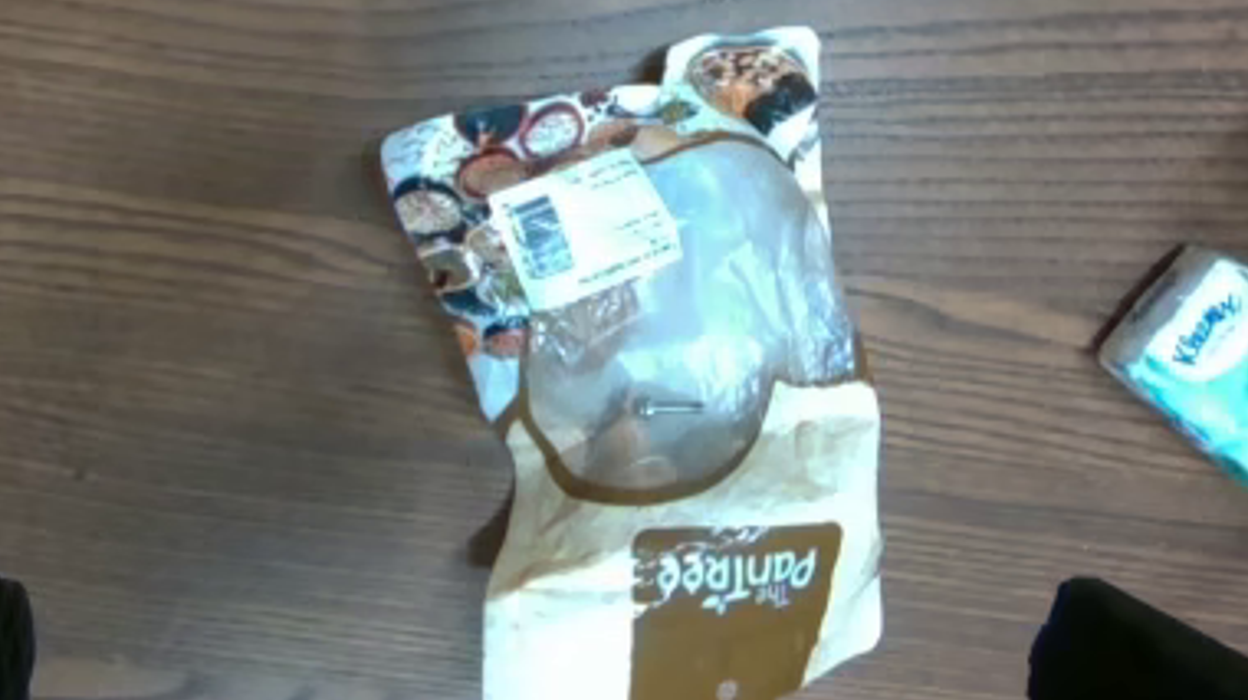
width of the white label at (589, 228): 46 millimeters
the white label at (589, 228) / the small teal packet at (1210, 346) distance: 210 millimeters
